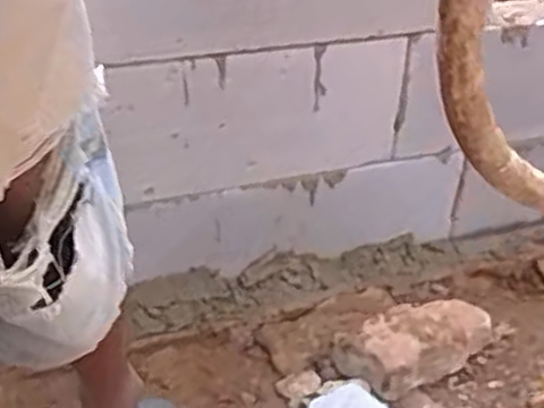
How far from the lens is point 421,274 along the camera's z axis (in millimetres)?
1453

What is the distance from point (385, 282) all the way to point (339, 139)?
0.889 ft

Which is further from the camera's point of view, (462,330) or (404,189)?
(404,189)

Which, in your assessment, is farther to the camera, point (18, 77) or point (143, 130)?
point (143, 130)

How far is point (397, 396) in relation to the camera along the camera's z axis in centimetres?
114.3

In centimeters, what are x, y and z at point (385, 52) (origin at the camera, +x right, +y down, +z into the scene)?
(16.5, -21.9, 124.6)

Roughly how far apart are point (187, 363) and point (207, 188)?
264 mm

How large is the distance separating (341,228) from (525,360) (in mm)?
352

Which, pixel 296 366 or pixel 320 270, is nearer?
pixel 296 366

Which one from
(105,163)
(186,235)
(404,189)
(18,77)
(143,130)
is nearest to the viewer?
(18,77)

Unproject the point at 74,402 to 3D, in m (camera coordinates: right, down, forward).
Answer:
(-0.281, 0.283, 1.191)

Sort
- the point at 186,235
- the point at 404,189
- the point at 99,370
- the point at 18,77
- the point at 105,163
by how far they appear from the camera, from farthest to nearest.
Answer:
the point at 404,189
the point at 186,235
the point at 99,370
the point at 105,163
the point at 18,77

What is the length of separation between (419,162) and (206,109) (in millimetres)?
392

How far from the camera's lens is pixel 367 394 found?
111.1 cm

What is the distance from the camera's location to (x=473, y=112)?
541 millimetres

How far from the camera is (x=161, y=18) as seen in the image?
1078mm

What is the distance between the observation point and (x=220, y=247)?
131.8cm

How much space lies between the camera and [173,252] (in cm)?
127.7

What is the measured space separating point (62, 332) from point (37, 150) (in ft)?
0.46

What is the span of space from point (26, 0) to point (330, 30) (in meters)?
0.74

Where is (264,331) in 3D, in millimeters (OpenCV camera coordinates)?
(-11, 197, 1307)

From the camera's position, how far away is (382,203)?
1.40 metres

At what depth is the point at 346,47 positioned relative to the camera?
1.20 meters
